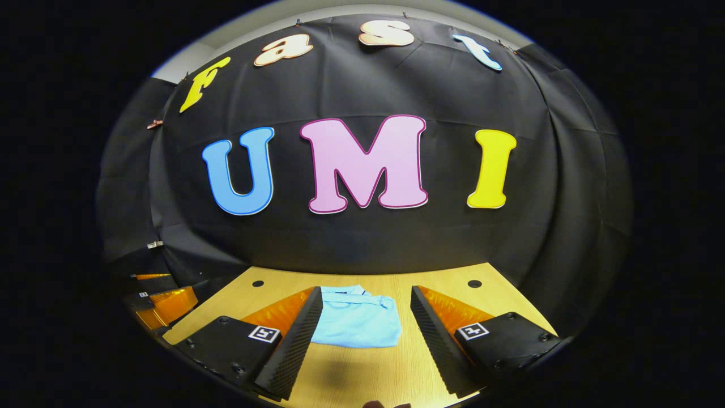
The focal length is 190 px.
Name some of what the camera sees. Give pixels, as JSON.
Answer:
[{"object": "table", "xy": [362, 368]}]

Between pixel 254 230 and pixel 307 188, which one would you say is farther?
pixel 254 230

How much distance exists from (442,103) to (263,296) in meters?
0.93

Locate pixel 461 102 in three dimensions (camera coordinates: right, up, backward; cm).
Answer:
(30.6, 37.5, -41.2)

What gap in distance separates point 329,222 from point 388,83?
518 millimetres

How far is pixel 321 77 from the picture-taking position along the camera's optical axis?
1.321 ft

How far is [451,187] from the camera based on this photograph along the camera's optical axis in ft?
1.66

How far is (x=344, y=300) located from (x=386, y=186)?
42.6 centimetres

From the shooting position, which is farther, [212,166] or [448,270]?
[448,270]

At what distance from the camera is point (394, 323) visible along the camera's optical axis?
0.39 m

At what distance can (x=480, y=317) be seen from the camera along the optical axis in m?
0.07

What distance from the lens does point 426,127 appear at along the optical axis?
1.481ft

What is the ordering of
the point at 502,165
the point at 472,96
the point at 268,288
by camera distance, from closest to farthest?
the point at 472,96 → the point at 502,165 → the point at 268,288

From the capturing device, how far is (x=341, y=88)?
1.371 feet

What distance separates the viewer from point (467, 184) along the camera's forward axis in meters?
0.50

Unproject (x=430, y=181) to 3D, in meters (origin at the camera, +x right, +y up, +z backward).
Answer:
(0.198, 0.091, -0.502)

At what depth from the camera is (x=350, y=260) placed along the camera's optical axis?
0.63 m

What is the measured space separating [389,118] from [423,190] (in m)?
0.26
